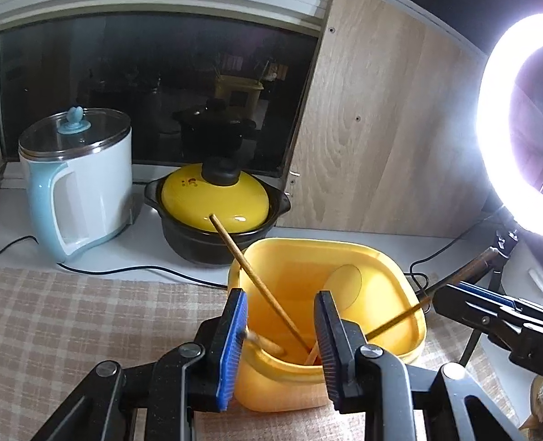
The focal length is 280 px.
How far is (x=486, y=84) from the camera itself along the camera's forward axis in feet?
0.60

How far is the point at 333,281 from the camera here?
245 millimetres

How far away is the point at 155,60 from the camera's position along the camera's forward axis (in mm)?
377

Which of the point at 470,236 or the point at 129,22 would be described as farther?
the point at 470,236

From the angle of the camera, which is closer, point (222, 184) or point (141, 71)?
point (222, 184)

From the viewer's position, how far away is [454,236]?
1.965 ft

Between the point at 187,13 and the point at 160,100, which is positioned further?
the point at 160,100

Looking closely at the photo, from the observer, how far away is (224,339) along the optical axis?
0.08 metres

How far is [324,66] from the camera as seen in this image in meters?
0.34

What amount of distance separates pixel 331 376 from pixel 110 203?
0.34 meters

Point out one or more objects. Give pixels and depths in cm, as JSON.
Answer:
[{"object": "pale blue kettle", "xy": [83, 186], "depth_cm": 26.9}, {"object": "yellow plastic container", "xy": [278, 390], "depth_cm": 16.8}, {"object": "yellow-lidded black pot", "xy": [214, 204], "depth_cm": 31.9}]

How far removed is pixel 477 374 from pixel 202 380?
1.418 feet

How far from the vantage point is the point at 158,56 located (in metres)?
0.37

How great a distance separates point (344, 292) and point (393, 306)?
50mm

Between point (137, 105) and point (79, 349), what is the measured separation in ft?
1.28

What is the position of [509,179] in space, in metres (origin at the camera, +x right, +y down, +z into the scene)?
(0.247, -0.045, 0.211)

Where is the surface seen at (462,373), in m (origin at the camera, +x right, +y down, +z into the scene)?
(0.055, 0.044, 0.058)

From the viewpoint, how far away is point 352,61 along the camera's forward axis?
13.63 inches
